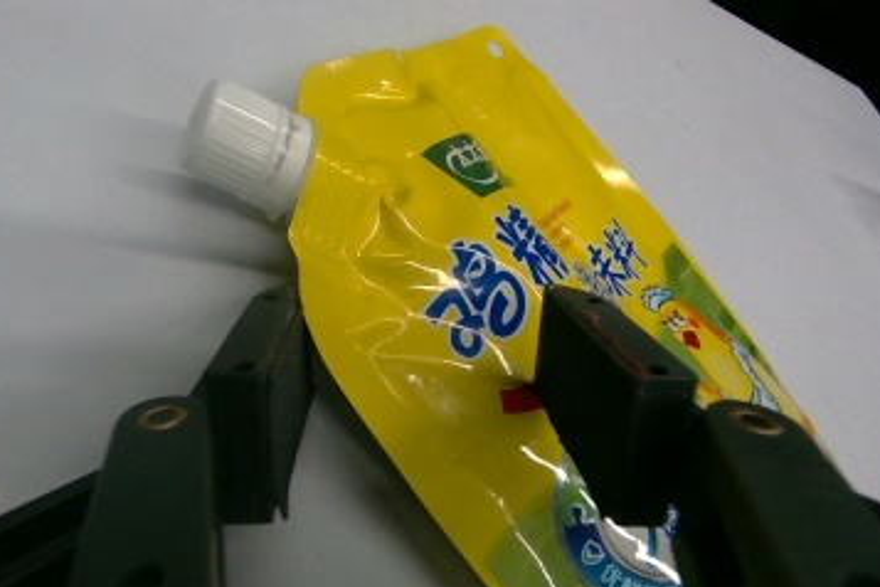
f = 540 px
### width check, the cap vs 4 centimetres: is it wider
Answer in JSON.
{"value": false}

